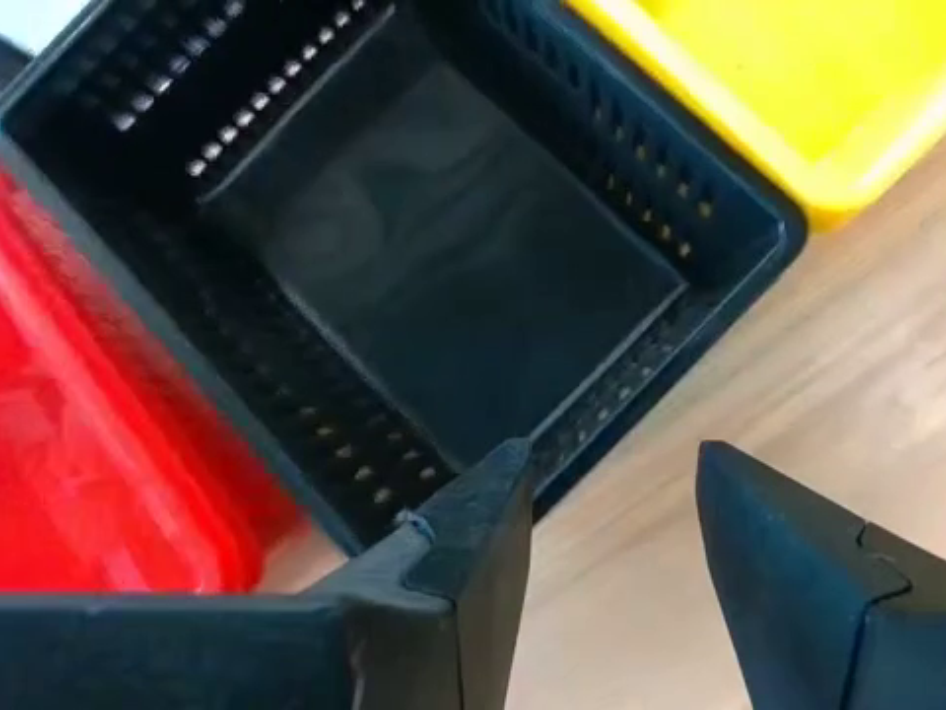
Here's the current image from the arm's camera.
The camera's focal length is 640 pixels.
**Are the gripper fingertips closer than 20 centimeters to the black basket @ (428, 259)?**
Yep

